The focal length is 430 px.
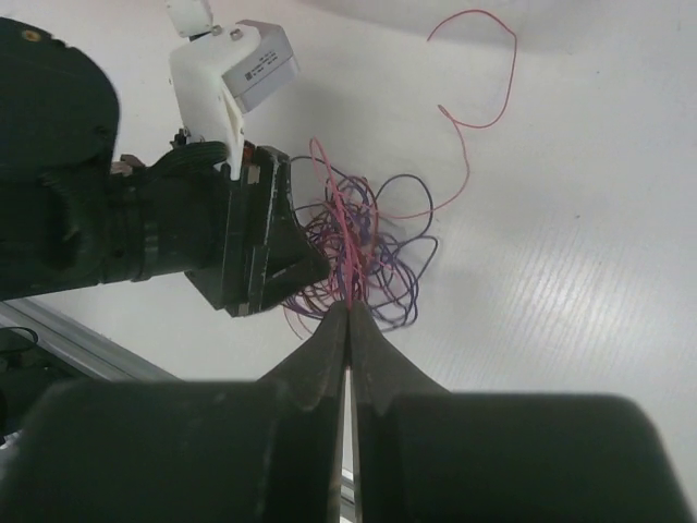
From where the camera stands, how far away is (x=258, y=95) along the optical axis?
214 millimetres

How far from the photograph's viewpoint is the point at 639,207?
29.4cm

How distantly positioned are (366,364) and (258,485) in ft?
0.20

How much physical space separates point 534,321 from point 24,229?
30.9cm

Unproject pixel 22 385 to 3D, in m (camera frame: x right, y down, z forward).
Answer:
(-0.330, 0.122, 0.417)

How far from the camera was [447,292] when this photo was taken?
1.097 feet

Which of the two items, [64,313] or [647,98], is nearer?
[647,98]

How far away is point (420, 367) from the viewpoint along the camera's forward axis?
0.34 m

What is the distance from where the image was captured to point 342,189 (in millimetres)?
359

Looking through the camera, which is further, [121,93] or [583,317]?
[121,93]

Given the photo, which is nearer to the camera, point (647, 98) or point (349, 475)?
point (349, 475)

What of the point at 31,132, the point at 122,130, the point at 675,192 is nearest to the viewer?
the point at 31,132

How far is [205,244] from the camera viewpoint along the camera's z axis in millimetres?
223

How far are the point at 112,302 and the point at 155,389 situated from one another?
18.21 inches

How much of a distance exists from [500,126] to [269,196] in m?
0.20

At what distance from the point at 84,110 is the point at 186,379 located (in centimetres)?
31.0

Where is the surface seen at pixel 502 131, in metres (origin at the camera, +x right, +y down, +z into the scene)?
(0.114, -0.101, 0.322)

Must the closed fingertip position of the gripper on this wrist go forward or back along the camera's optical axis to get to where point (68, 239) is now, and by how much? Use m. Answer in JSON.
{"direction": "forward", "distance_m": 0.025}

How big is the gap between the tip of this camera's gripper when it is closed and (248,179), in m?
0.11

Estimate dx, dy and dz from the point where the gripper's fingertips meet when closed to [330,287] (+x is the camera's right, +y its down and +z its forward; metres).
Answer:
(-0.017, 0.002, 0.206)

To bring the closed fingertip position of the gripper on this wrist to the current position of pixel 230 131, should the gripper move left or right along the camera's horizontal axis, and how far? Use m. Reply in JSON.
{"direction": "left", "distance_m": 0.059}

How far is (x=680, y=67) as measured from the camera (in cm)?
28.7

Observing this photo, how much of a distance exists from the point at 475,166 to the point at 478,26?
0.11 meters

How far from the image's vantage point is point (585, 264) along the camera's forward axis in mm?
304

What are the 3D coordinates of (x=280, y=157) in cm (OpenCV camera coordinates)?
(-3.8, -5.6, 22.4)

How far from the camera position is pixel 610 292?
29.9 centimetres

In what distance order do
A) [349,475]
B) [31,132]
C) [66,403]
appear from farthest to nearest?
1. [31,132]
2. [349,475]
3. [66,403]
